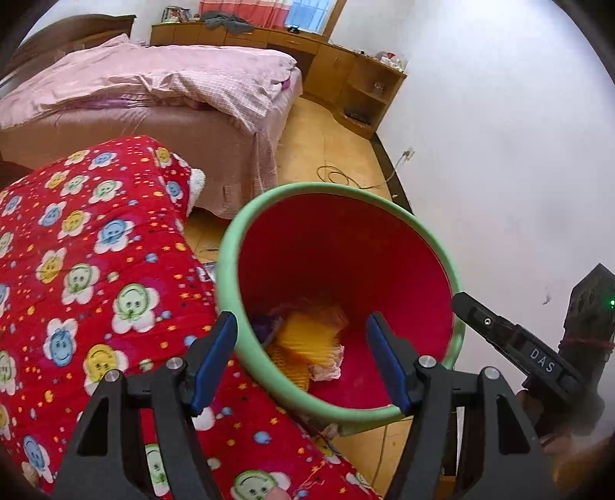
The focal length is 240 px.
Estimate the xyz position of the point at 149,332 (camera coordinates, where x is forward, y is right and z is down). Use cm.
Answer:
(12.4, -10.1, 5.1)

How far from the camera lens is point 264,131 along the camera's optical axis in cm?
62.1

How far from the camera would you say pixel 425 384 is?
6.4 centimetres

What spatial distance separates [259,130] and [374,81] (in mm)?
2049

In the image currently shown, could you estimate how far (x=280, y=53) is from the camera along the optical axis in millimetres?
1344

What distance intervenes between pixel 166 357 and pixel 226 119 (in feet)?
2.080

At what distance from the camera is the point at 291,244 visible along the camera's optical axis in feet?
0.928

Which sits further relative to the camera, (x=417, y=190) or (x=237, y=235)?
(x=417, y=190)

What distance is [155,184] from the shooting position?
206 millimetres

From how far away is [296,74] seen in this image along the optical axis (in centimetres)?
144.3

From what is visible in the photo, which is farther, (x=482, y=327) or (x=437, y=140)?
(x=437, y=140)

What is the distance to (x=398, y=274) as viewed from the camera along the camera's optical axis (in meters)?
0.299

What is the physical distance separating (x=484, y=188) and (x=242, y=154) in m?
0.952

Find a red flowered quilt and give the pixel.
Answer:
[96, 269]

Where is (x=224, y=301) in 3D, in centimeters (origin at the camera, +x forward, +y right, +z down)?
(14.4, -5.2, 3.0)

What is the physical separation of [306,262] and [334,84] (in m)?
2.717

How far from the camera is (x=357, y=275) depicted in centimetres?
34.4

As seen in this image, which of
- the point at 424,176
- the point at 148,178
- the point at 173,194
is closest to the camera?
the point at 148,178

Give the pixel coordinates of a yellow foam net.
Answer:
[308,338]
